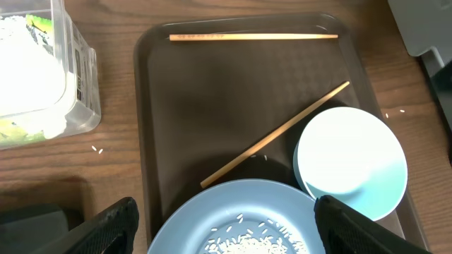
### Is the brown tray near (222, 89) on the gripper's line, within 3 centimetres?
yes

